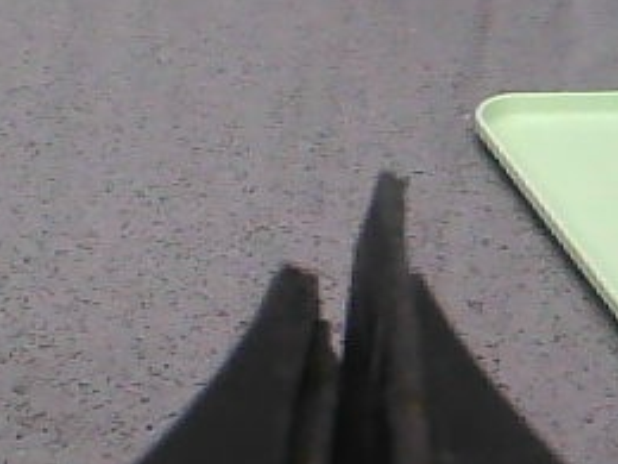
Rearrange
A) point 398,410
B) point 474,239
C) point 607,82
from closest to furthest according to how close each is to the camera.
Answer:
point 398,410
point 474,239
point 607,82

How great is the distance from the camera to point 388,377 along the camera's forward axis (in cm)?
9.9

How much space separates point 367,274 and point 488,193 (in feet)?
1.436

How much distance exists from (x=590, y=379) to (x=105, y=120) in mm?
283

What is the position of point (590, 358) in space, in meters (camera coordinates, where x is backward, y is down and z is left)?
(-0.445, 0.047, -0.106)

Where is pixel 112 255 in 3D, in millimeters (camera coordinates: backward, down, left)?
(-485, 9, 80)

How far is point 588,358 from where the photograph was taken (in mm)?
445

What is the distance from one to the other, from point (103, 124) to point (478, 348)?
0.242m

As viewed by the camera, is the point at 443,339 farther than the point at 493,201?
No

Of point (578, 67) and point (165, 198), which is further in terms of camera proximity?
point (578, 67)

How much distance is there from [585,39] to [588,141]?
0.547ft

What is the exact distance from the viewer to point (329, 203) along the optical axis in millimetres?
535

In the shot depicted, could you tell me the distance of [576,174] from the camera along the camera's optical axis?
572 mm

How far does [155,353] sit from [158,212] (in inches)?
3.98

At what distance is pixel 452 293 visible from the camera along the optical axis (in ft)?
1.565

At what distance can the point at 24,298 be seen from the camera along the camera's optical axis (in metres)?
0.455

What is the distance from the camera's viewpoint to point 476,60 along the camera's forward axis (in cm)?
70.1

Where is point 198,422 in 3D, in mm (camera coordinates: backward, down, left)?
(-91, 14, 8)

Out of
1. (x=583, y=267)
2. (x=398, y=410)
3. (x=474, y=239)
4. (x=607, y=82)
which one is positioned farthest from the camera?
(x=607, y=82)

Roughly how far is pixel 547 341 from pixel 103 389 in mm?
167

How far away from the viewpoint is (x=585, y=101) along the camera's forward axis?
633 mm

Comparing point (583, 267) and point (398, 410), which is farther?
point (583, 267)

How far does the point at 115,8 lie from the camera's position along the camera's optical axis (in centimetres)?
73.6
